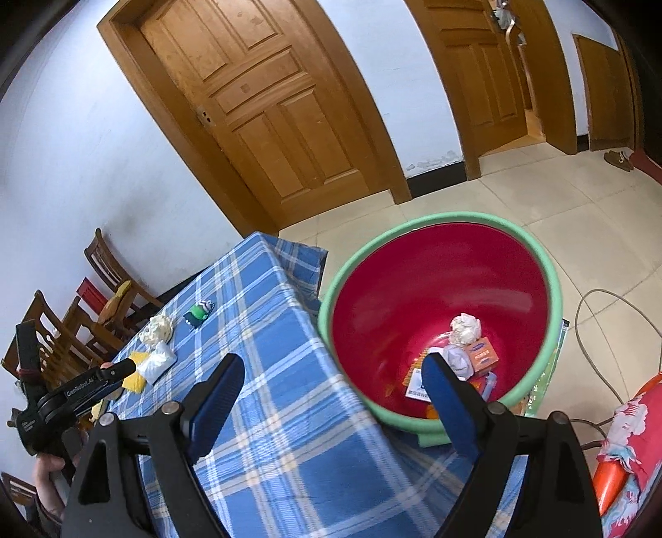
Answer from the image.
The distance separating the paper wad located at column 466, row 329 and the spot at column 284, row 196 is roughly 5 feet.
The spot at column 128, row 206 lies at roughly 4 feet from the camera.
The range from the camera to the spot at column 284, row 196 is 5 feet.
